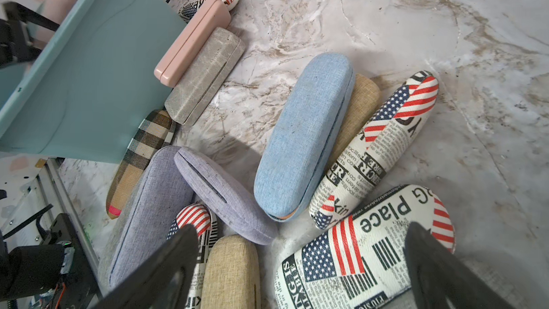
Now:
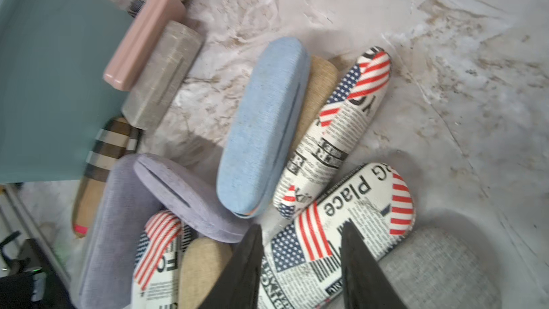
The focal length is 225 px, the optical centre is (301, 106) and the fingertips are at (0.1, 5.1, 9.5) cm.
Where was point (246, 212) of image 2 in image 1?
[282, 216]
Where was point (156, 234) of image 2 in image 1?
[186, 225]
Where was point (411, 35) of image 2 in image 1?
[457, 63]
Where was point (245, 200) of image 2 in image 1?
[283, 203]
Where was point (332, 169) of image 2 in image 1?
[371, 185]
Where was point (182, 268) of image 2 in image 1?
[208, 262]
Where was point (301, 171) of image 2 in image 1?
[342, 183]
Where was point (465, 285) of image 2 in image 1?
out of view
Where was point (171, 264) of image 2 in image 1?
[198, 257]
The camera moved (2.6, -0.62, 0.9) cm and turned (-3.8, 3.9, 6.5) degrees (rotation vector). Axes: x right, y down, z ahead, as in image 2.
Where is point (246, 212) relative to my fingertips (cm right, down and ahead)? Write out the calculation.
In image 1: (282, 216)
Lens distortion: small
Corrected for the turn = (282, 216) rotated by (3.8, -3.9, -6.5) degrees = (279, 201)
Shift in x = 279 - 246 = 33 px
Pixels from centre = 279 - 301 = -22 px
Depth = (focal length * move right - pixels from centre * move ahead) / shift = (225 * 2.6 - (-22) * 0.9) / 33 = (585 - (-19.8)) / 33 = 604.8 / 33 = 18.3 cm
Right of the camera ~ -4.4 cm
Down from the camera ~ 8.0 cm
Offset = (right, down, depth) - fingertips = (-4.4, 8.0, 18.3) - (0.1, 5.1, 9.5) = (-4.5, 2.9, 8.8) cm
Between the fingers? no
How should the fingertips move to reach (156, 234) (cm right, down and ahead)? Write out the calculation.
In image 1: (186, 225)
Lens distortion: small
Corrected for the turn = (186, 225) rotated by (3.8, -3.9, -6.5) degrees = (184, 223)
Shift in x = 184 - 156 = 28 px
Pixels from centre = 184 - 301 = -117 px
Depth = (focal length * move right - pixels from centre * move ahead) / shift = (225 * 2.6 - (-117) * 0.9) / 28 = (585 - (-105.3)) / 28 = 690.3 / 28 = 24.7 cm
Right of the camera ~ -15.9 cm
Down from the camera ~ 13.1 cm
Offset = (right, down, depth) - fingertips = (-15.9, 13.1, 24.7) - (0.1, 5.1, 9.5) = (-16.0, 8.0, 15.2) cm
Between the fingers? no
